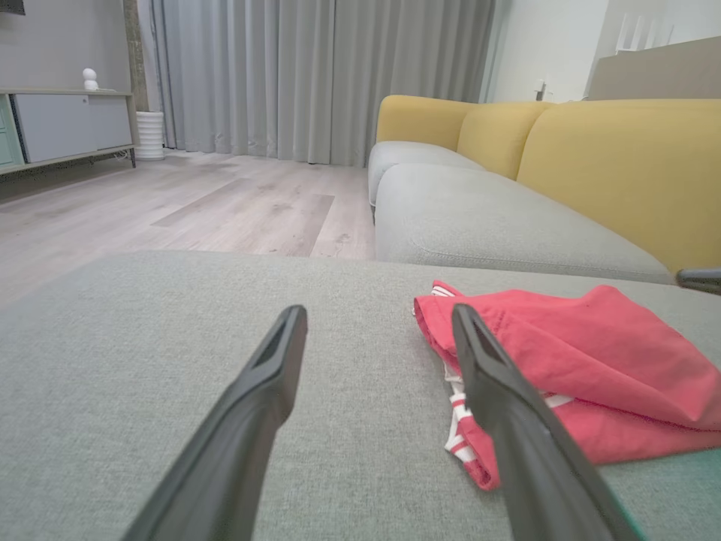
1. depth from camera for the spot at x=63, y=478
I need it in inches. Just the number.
7.2
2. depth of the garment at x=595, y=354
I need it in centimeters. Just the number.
24.4
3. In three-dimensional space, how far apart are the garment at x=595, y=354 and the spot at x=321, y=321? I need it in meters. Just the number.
0.213
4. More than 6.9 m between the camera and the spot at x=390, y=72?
Nope
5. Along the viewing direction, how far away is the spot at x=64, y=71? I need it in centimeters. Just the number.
235.1
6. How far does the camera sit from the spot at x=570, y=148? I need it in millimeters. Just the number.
1197
